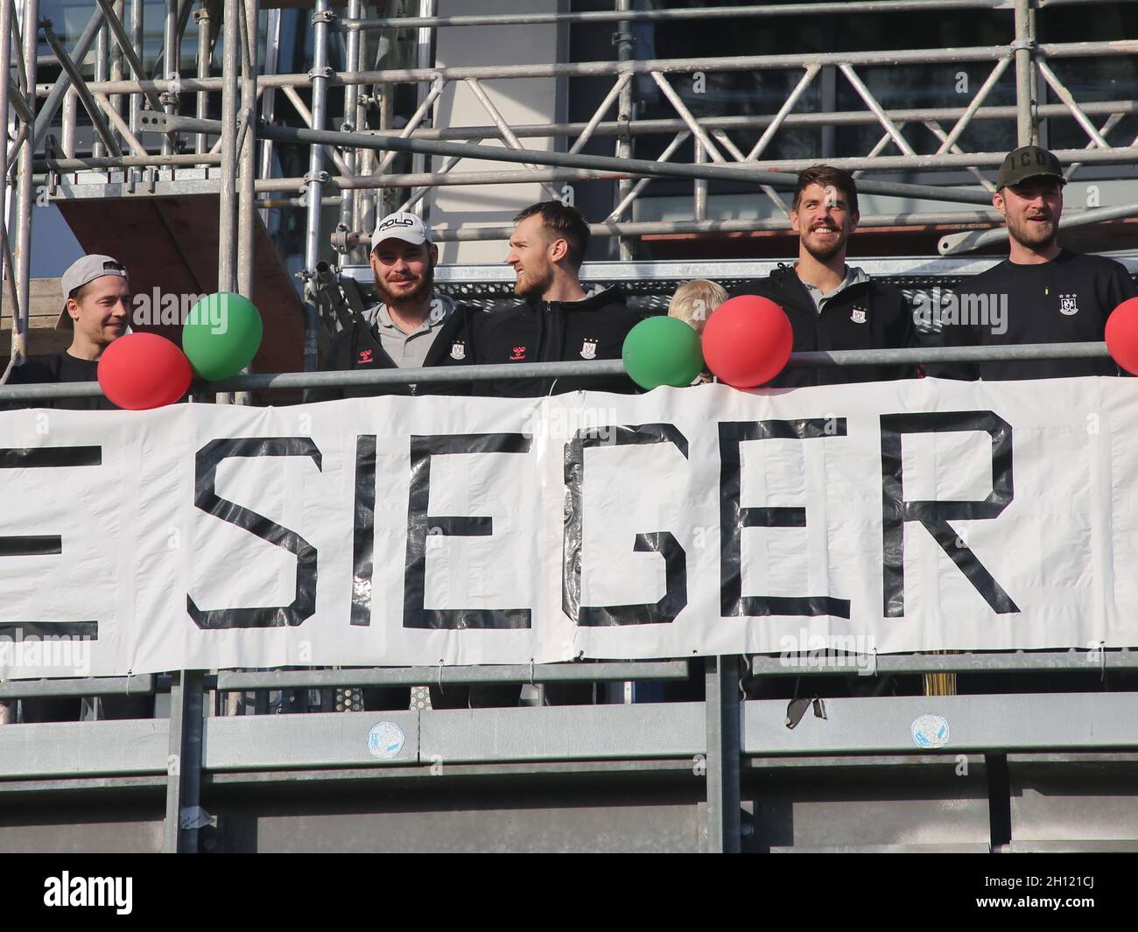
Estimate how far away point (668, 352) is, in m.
11.945
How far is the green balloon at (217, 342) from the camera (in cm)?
1243.7
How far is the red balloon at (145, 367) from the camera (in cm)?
1244.5
